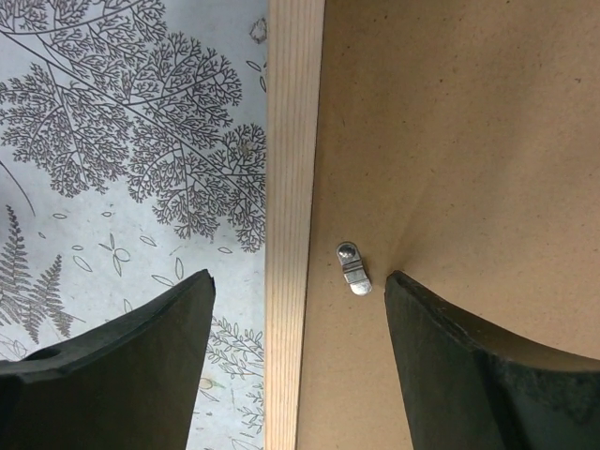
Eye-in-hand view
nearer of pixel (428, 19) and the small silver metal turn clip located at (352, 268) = pixel (428, 19)
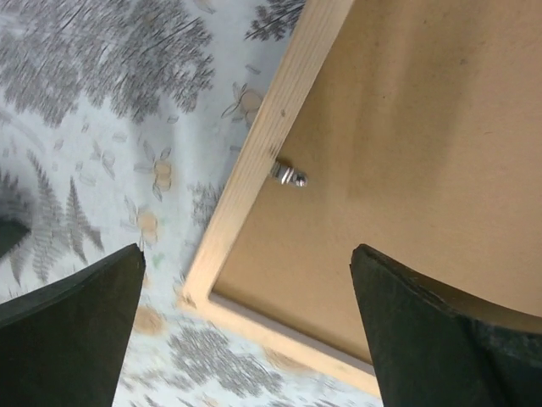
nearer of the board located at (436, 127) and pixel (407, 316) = pixel (407, 316)
